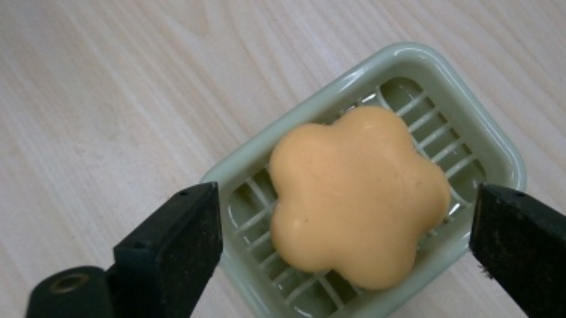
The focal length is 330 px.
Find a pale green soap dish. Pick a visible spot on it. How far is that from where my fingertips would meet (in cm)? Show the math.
Where the fingertips would meet: at (342, 198), depth: about 11.2 cm
Pale green soap dish: at (316, 312), depth: about 14.0 cm
Ahead = object depth - fingertip depth = 14.0 - 11.2 = 2.8 cm
Right of the fingertips: about -0.9 cm
Down from the fingertips: about 5.1 cm
Distance = sqrt(ahead^2 + right^2 + down^2) = sqrt(2.8^2 + (-0.9)^2 + 5.1^2) = 5.9 cm
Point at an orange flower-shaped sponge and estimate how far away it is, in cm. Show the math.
Location: (363, 191)
Edges: (360, 107), (360, 285)
Apparent span = 285 - 107 = 178 px
True span: about 6.0 cm
Distance = focal length * true span / apparent span = 330 * 6.0 / 178 = 11.1 cm
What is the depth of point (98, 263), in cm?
14.9
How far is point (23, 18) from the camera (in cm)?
16.3
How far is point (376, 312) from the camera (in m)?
0.12
